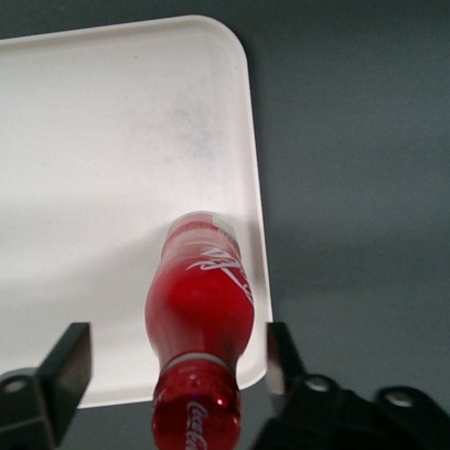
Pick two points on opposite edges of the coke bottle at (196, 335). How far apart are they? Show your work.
Actual size ≈ 4.2 cm
Edges: (148, 335), (249, 335)
Apparent size = 249 - 148 = 101 px
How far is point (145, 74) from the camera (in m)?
0.281
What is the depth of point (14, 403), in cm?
9.7
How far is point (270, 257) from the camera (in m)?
0.307
